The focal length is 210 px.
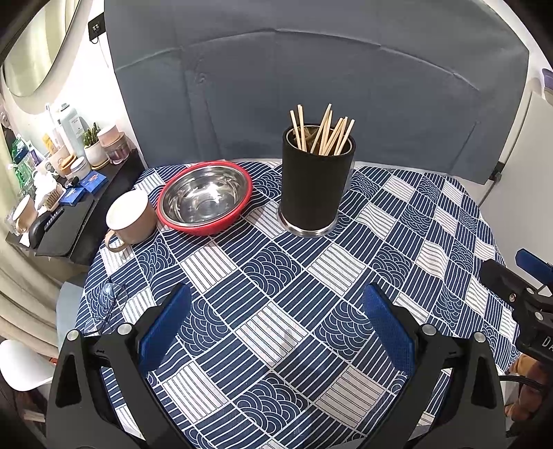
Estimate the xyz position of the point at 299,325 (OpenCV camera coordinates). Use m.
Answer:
(0.034, 0.142, 0.277)

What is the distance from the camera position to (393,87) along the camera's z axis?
0.340 m

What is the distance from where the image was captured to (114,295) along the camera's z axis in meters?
0.282

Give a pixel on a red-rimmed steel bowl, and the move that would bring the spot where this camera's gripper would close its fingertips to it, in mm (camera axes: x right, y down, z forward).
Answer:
(205,198), offset (-139, -88, 278)

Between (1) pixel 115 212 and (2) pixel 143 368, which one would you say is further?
(1) pixel 115 212

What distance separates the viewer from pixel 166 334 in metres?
0.078

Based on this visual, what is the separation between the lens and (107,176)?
1.324ft

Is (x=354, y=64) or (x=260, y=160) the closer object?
(x=354, y=64)

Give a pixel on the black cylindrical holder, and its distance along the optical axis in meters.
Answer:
(316, 188), 0.298 meters

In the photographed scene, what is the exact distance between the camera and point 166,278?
1.037 ft

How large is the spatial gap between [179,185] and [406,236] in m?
0.474

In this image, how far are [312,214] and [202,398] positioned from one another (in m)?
0.326

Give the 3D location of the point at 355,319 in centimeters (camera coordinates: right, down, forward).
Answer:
(11.9, 14.0, 27.8)

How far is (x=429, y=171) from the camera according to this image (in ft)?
1.664

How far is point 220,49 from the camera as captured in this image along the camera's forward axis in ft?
0.980

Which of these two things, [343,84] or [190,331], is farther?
[343,84]

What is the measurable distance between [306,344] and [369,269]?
0.534ft

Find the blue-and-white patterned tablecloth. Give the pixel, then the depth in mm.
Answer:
(345, 265), 339 mm

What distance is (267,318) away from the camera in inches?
11.19

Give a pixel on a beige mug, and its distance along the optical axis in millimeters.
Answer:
(129, 217), 319 millimeters

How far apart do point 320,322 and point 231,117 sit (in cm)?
43.9
